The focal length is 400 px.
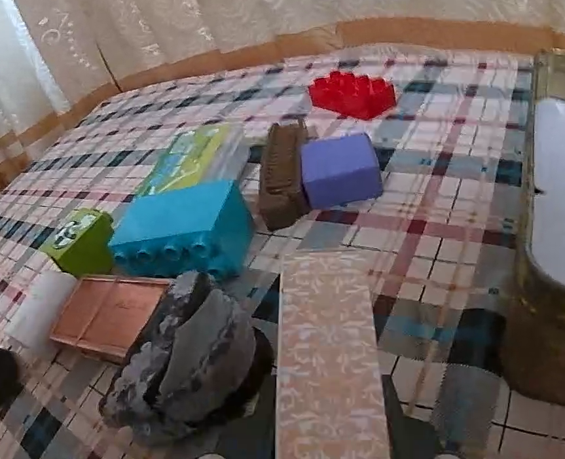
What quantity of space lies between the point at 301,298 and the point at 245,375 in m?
0.044

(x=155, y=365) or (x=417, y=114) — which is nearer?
(x=155, y=365)

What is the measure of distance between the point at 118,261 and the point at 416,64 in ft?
0.974

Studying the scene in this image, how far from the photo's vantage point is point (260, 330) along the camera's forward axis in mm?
161

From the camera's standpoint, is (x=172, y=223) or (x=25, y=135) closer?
(x=172, y=223)

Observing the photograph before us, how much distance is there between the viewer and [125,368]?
131 millimetres

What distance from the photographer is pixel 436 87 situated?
0.286 metres

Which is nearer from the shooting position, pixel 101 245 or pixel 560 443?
pixel 560 443

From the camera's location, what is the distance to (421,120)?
25.4cm

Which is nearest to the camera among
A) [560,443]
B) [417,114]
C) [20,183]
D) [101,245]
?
[560,443]

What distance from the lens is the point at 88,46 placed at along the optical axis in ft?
1.764

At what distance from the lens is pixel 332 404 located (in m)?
0.083

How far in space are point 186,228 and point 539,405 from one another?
157 mm

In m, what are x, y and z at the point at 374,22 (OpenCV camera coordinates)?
(0.087, -0.216, 0.368)

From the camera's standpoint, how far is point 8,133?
78.6cm

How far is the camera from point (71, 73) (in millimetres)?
572

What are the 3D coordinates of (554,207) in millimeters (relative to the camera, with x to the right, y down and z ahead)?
(120, -13, 150)

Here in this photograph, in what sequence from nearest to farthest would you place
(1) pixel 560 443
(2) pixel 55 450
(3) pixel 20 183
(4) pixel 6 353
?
1. (1) pixel 560 443
2. (4) pixel 6 353
3. (2) pixel 55 450
4. (3) pixel 20 183

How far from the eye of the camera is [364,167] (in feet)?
0.642

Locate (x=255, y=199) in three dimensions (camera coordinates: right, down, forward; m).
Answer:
(-0.016, -0.018, 0.233)

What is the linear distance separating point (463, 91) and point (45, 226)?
0.364m

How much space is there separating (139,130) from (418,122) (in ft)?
0.957

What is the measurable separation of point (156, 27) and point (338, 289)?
0.499 metres
